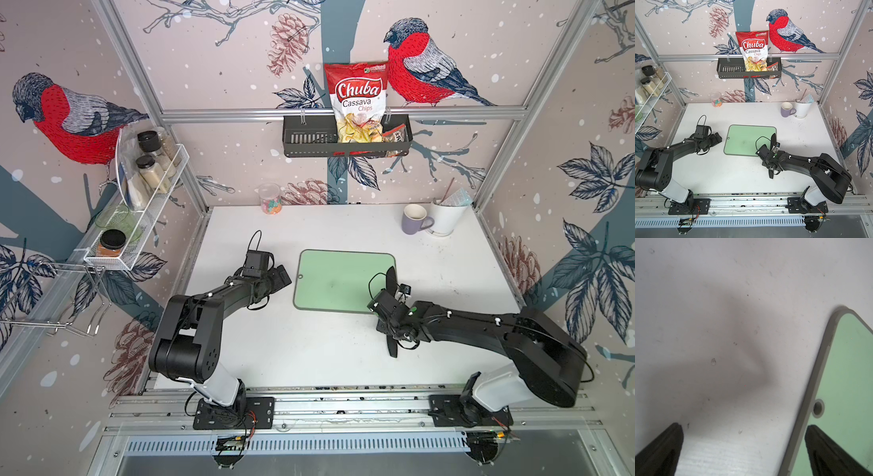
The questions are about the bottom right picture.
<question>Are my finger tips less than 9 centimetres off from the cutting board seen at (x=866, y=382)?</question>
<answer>No.</answer>
